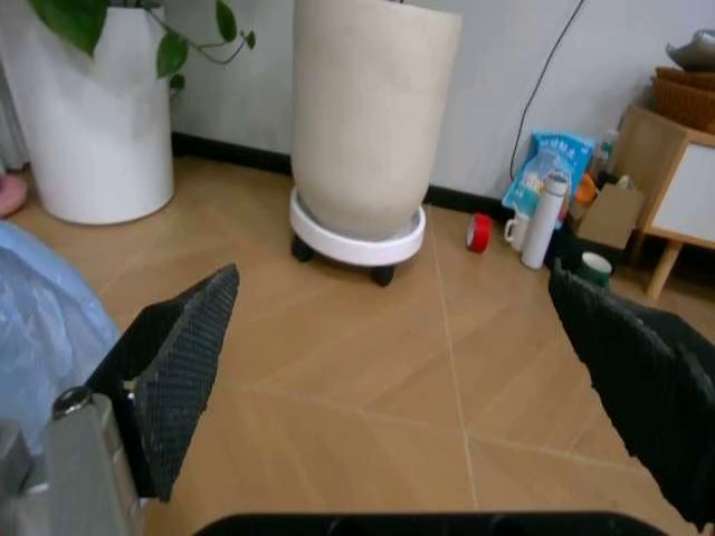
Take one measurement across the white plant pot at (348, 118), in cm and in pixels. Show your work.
True size ≈ 35.3 cm
Endpoints: (294, 118), (441, 120)
Size in pixels = √((441 - 294)² + (120 - 118)²) = 147 px
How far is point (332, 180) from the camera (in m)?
0.856
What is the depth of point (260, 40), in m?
1.251
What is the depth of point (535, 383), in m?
0.819
